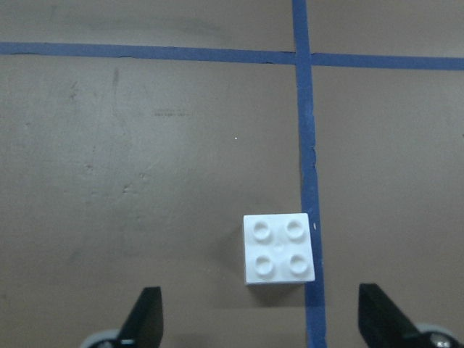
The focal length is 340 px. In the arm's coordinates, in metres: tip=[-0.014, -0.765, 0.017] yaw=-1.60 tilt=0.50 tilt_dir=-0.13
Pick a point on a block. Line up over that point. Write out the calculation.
Block: pixel (279, 249)
Spot straight below the gripper: (256, 297)
Error right in the picture ~ 0.010 m
Error up in the picture ~ 0.020 m
Picture right, in the arm's axes = (cos(yaw), sin(yaw)) = (cos(-1.60), sin(-1.60)) = (-0.029, -1.000)
Picture up, in the arm's axes = (-sin(yaw), cos(yaw)) = (1.000, -0.029)
Move = error right * picture right + error up * picture up = 0.010 * (-0.029, -1.000) + 0.020 * (1.000, -0.029) = (0.020, -0.011) m
Goal = tip + move = (-0.014, -0.765) + (0.020, -0.011) = (0.006, -0.776) m
Distance to move = sqrt(0.020**2 + (-0.011)**2) = 0.023 m
Lined up before the move (within 0.02 m)? 0.023 >= 0.02, so no
